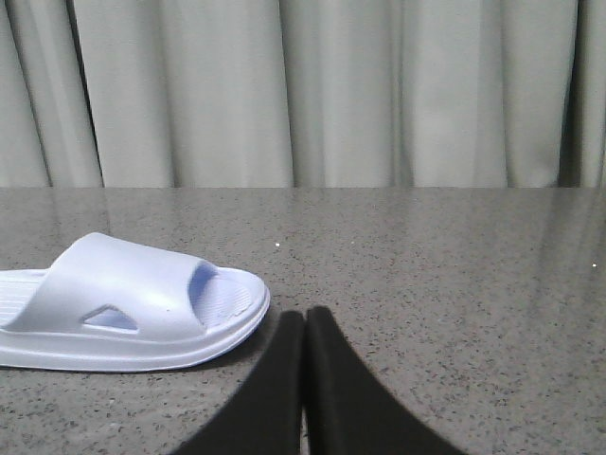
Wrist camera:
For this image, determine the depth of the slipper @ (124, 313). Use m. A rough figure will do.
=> ~0.26 m
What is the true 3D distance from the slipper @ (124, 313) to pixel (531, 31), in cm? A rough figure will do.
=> ~58 cm
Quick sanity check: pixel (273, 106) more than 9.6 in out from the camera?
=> Yes
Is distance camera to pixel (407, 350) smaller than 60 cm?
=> Yes
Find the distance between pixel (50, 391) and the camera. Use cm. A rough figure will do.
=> ~26 cm
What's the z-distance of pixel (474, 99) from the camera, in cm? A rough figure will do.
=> ~60 cm
